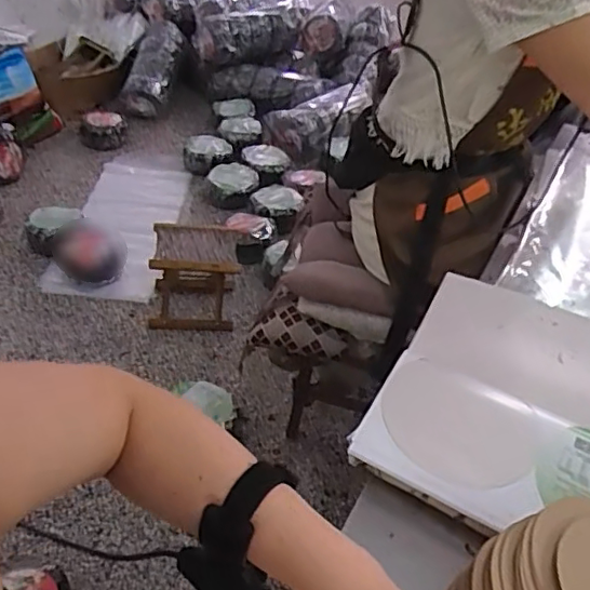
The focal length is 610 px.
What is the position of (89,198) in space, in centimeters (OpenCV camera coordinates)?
(-74.0, -34.8, 214.1)

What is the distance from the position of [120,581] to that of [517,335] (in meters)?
0.889

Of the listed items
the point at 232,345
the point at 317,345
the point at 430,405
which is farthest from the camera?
the point at 232,345

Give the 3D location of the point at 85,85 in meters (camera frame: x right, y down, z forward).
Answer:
(-0.892, -0.891, 2.552)

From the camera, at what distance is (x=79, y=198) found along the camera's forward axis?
2.142 m

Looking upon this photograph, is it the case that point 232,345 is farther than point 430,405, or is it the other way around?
point 232,345

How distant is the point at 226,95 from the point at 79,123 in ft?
2.108

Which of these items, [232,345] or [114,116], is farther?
[114,116]

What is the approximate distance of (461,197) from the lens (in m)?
1.024

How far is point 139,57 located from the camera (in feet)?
8.654

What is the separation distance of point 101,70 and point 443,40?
7.007ft

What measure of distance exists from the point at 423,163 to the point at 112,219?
4.519 feet

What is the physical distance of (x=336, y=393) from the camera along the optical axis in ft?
4.708

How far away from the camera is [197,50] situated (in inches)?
101.40

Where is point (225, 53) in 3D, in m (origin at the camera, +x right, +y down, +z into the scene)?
(-0.288, -0.981, 2.504)

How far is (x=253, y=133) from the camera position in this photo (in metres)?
2.436

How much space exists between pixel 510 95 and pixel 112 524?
1109mm

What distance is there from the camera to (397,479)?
639mm

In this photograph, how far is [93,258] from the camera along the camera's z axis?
1843 mm

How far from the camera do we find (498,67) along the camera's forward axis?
0.920m

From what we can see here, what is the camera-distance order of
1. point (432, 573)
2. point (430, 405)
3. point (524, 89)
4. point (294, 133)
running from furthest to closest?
point (294, 133)
point (524, 89)
point (430, 405)
point (432, 573)

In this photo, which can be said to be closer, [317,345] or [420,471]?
[420,471]

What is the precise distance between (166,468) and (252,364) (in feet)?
4.166
